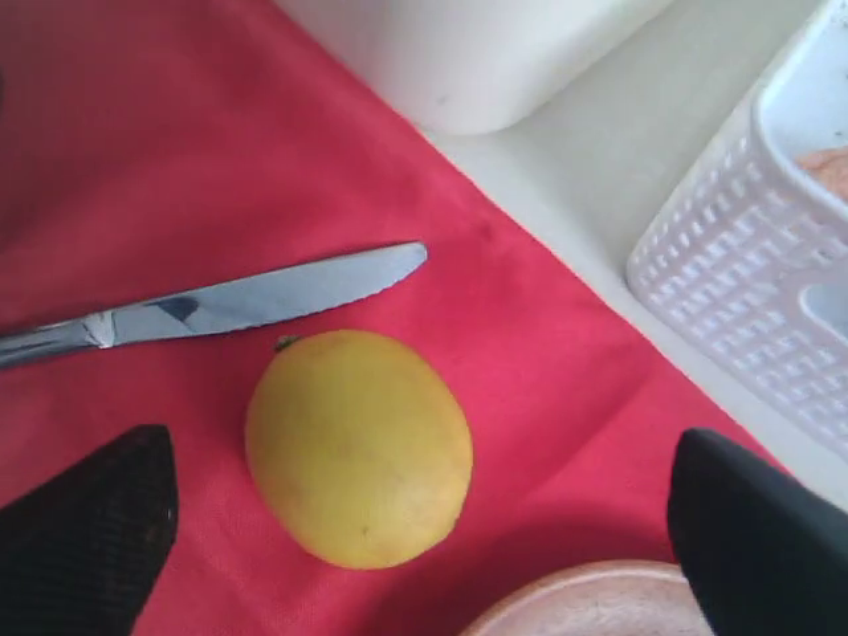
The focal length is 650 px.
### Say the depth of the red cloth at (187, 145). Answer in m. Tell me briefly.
It's 0.221m away.

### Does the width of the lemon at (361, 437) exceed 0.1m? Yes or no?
no

